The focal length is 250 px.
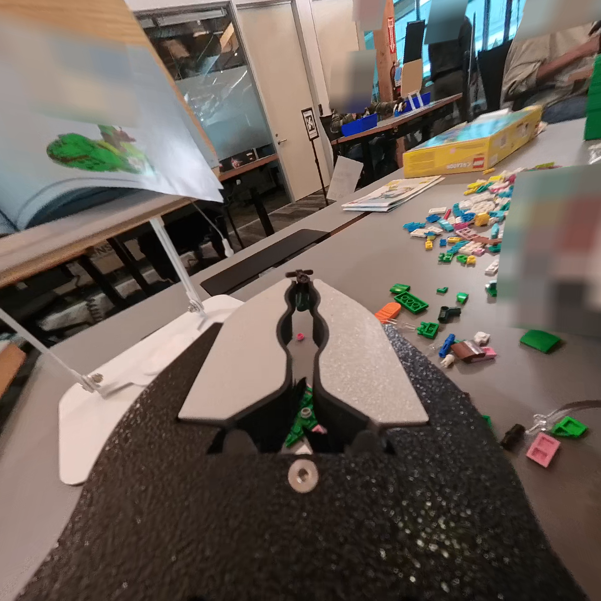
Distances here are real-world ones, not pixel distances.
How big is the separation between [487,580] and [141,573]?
52 mm

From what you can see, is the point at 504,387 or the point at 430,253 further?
the point at 430,253

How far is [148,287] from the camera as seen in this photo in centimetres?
177.5

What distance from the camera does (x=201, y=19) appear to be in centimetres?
298.7

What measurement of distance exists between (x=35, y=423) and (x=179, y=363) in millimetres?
335

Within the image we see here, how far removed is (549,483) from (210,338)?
0.17 m

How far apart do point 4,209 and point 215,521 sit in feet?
0.82

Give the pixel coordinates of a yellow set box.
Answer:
(471, 143)

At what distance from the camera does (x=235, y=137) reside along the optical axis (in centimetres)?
355.2

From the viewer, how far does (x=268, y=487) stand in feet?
0.16

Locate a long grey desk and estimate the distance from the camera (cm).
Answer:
[357, 260], 36.7 cm

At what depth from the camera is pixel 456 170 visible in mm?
559

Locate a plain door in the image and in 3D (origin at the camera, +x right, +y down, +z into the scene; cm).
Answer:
(279, 97), at (-30.6, -298.4, 371.3)

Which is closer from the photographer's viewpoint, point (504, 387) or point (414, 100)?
point (504, 387)

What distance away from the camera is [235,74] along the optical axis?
3.34 metres

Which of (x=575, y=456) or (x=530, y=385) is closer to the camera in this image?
(x=575, y=456)

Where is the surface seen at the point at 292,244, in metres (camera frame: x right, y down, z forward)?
(-0.017, -0.113, 0.506)

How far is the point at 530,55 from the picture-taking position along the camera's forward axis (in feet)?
4.86

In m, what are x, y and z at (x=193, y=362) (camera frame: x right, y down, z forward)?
(-0.033, 0.019, 0.079)

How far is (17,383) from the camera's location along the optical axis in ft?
1.19
